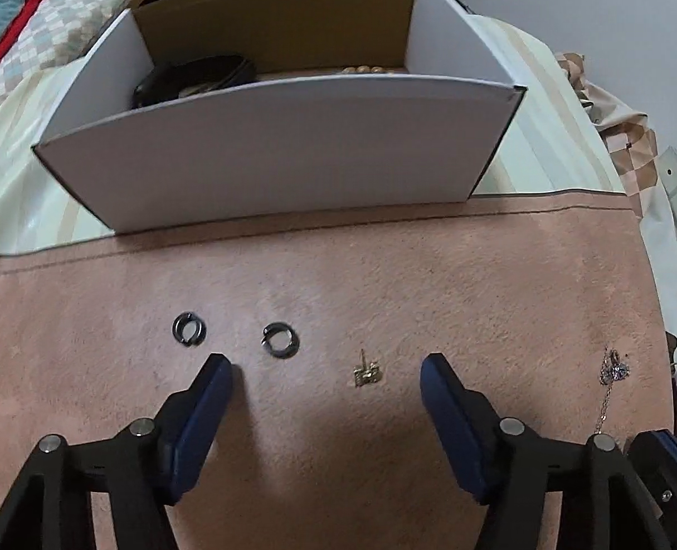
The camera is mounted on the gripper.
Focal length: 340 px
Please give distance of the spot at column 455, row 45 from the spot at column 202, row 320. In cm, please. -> ~16.5 cm
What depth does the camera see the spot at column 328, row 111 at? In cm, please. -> ~9.8 cm
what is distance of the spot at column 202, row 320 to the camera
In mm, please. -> ~129 mm
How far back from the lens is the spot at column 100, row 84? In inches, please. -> ~4.6 in
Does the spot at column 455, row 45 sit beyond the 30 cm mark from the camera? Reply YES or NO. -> NO
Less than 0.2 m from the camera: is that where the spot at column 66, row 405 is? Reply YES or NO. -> YES
